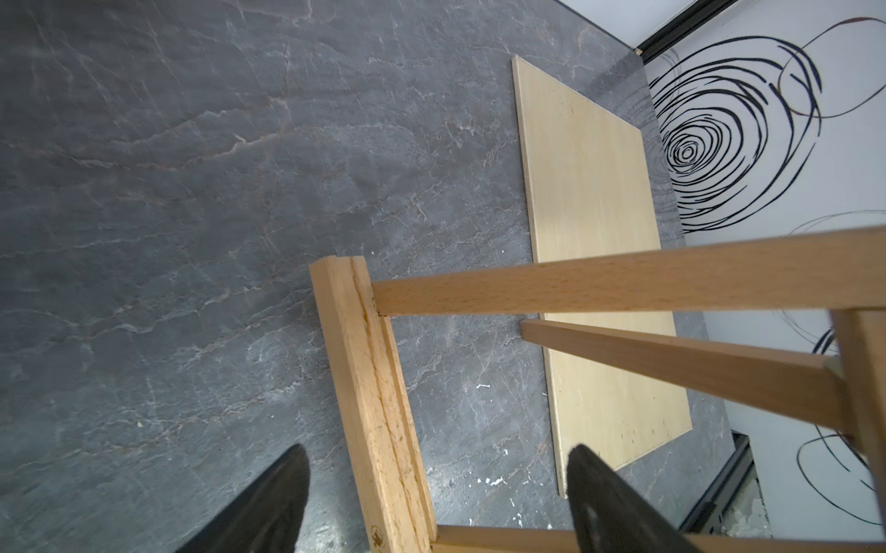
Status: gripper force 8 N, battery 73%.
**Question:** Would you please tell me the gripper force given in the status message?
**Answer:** 8 N

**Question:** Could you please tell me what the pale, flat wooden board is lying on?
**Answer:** It is lying on the dark grey, marble-patterned surface.

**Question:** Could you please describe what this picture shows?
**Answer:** A wooden frame made of light brown bars is seen from above a dark grey, marble-patterned surface, with a pale flat board and a white wall with black swirling lines nearby.

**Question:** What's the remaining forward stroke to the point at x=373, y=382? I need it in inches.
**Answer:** 2.3 inches

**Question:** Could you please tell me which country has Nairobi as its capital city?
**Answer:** Kenya

